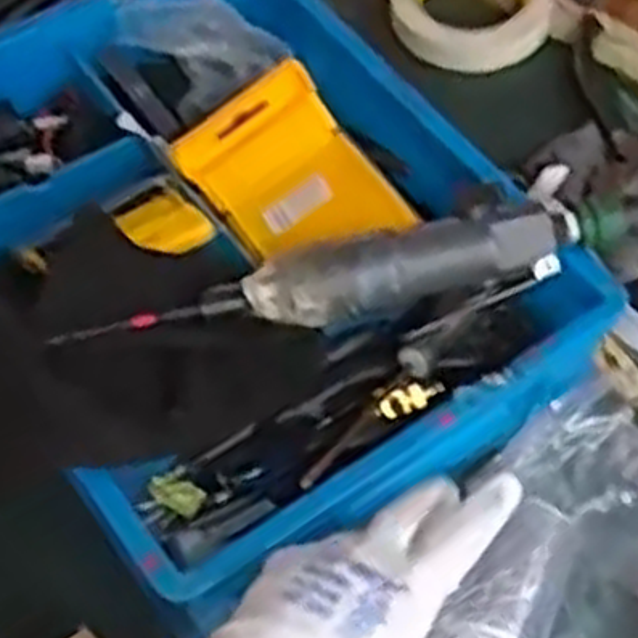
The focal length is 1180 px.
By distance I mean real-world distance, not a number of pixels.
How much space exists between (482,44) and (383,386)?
1.120ft

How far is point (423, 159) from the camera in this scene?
0.694 m

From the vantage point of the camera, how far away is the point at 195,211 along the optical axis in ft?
2.161

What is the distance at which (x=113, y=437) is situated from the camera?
54.3cm

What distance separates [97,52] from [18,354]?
259mm

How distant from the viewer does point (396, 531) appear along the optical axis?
0.476 metres

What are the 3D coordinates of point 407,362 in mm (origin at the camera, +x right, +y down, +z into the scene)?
(45, 22, 599)

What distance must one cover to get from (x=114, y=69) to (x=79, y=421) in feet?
1.005

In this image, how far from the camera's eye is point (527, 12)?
833 mm

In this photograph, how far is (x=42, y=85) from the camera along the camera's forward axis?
2.507 feet

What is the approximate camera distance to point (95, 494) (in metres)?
0.531

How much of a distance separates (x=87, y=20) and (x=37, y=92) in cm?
5.4

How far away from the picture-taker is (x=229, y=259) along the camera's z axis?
631mm

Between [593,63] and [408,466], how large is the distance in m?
0.381

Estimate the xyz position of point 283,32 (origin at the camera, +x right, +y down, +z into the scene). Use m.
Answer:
(-0.021, -0.179, 0.766)

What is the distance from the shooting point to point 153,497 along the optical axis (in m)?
0.612

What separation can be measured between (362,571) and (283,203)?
28.1cm

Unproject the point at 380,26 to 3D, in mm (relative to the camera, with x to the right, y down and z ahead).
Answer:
(46, -212, 880)
